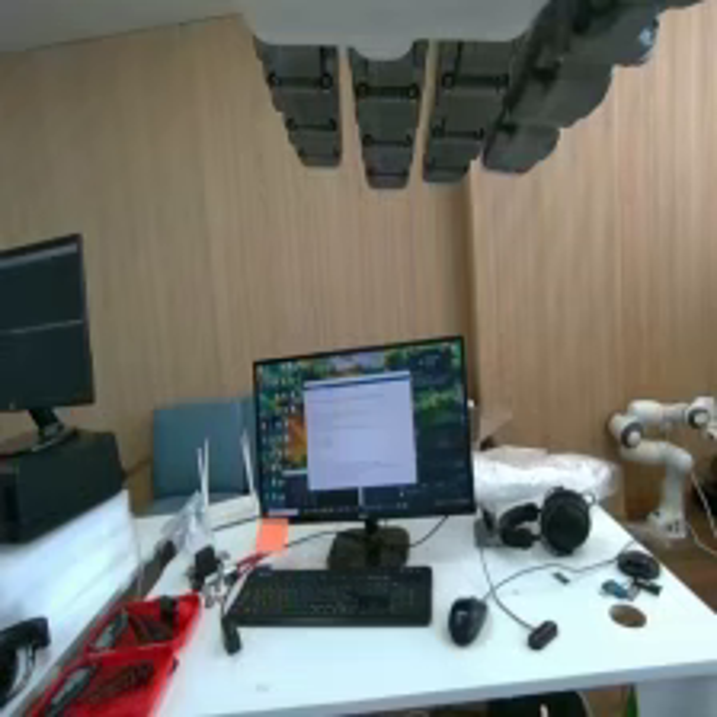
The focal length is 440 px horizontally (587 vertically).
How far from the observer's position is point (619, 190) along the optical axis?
254.3 centimetres

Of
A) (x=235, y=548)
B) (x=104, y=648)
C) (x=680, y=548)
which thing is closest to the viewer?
(x=104, y=648)

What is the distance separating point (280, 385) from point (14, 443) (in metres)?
0.752

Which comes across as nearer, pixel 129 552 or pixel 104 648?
pixel 104 648

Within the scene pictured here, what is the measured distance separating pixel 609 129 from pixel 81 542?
292.2 centimetres

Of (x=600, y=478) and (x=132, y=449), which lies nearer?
(x=600, y=478)

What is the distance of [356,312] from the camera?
2.750 m

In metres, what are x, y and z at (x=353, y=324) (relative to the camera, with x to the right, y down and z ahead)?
(-0.059, -0.151, 2.753)

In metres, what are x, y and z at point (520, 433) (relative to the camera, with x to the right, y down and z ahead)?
(0.919, 0.339, 2.563)

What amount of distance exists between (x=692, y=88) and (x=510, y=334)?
4.965 ft

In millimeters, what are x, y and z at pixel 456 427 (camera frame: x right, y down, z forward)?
(222, 127, 1051)

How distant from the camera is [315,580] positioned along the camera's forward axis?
3.320 feet

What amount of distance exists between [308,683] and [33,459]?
806mm

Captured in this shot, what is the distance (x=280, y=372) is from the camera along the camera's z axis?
1.135 m

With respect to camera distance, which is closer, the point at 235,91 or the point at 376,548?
the point at 376,548

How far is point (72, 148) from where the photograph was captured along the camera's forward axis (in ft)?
8.969

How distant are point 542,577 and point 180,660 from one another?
75.6cm

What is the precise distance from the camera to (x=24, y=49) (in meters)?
2.704

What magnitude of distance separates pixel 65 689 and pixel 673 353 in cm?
300.8

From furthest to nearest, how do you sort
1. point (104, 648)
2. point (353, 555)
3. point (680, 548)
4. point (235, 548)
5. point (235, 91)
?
point (235, 91) > point (680, 548) > point (235, 548) > point (353, 555) > point (104, 648)

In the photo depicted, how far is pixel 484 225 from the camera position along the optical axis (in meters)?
2.535

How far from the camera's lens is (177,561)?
3.857ft

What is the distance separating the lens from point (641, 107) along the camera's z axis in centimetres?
253.5
